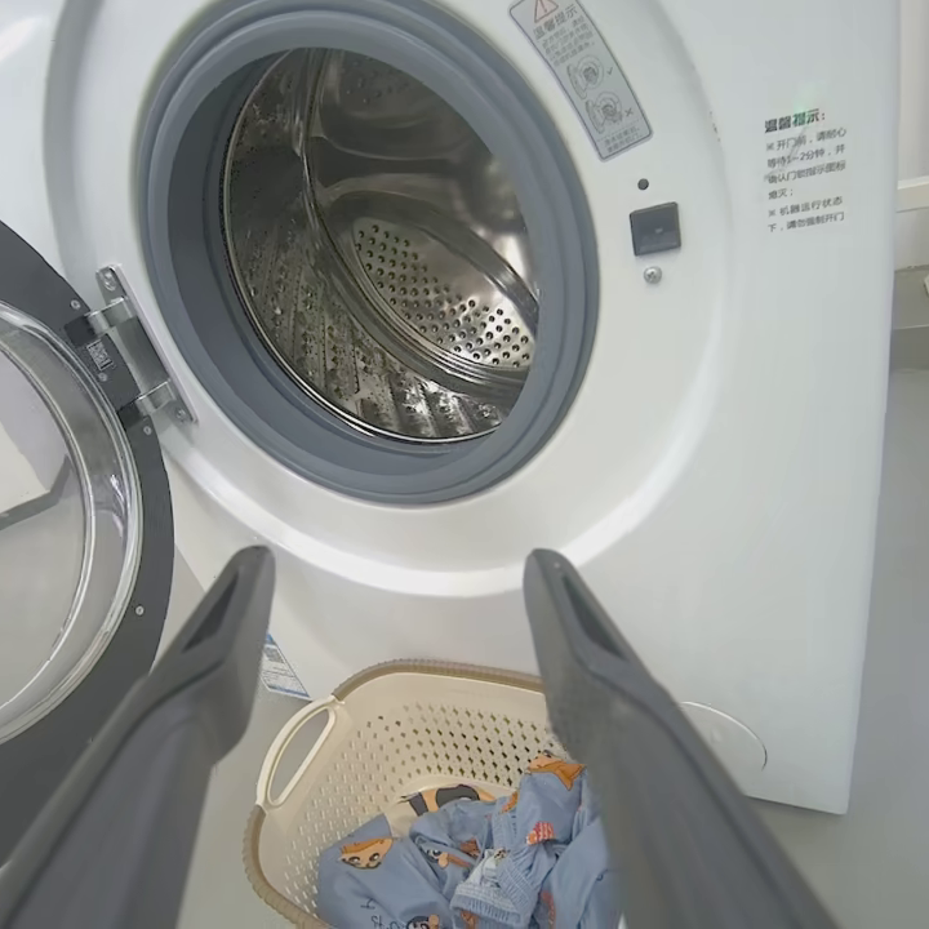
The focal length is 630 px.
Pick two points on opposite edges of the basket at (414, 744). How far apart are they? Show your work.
True size ~ 24.3 cm
Edge pixels: (245, 865), (514, 674)
Apparent size = sqrt((514 - 245)**2 + (865 - 674)**2) = 330 px
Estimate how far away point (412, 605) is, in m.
0.53
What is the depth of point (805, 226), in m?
0.26
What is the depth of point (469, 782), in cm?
56.3
